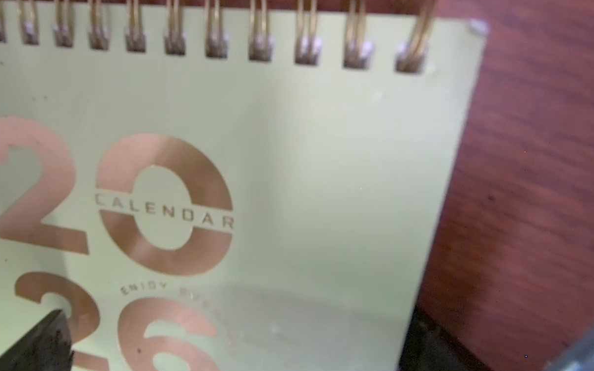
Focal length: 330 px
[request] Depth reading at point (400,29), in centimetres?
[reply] 6.3 cm
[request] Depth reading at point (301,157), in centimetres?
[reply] 7.3 cm
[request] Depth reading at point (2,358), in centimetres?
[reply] 6.7 cm
